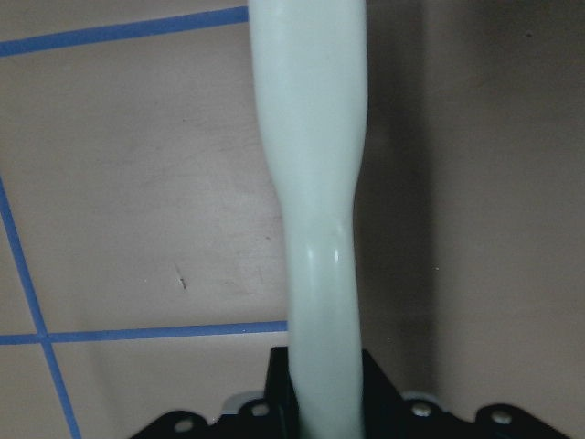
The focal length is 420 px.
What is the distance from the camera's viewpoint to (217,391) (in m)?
0.38

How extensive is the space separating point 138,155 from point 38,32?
0.11 metres

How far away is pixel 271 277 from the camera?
0.34 metres

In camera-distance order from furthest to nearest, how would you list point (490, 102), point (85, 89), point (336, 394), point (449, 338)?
point (449, 338), point (85, 89), point (490, 102), point (336, 394)

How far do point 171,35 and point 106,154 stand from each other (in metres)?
0.10

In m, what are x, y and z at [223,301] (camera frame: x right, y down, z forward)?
(-0.060, 0.067, 0.354)

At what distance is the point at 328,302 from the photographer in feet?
0.43

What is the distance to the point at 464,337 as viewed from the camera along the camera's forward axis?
344 millimetres

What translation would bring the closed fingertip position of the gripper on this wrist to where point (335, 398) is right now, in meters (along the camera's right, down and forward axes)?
(0.000, -0.003, -0.029)

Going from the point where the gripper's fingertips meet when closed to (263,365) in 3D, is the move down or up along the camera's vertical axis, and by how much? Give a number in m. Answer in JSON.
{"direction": "down", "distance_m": 0.068}

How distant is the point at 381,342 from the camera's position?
1.155ft

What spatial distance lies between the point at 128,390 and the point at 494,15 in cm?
42.2

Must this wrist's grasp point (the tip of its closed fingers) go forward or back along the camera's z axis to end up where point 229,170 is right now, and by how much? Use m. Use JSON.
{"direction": "forward", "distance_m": 0.160}

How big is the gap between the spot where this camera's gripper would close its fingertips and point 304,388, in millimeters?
30

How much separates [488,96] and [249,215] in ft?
0.62

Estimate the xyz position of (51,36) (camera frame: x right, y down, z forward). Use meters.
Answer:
(-0.174, -0.133, 0.302)

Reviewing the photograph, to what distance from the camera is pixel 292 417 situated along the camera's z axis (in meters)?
0.13

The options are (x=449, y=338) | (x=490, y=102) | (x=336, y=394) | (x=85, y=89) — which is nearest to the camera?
(x=336, y=394)

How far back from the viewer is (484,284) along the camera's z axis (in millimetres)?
329

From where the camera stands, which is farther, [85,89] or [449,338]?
[449,338]

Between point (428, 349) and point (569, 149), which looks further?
point (428, 349)

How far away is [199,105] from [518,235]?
25.4 cm

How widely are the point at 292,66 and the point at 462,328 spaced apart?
28.3 centimetres

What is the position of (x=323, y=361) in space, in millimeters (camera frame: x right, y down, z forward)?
(9, 43, 131)

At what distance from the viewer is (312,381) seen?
13.2 cm

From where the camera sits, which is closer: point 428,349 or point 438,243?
point 438,243

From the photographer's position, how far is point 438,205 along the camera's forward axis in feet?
1.03
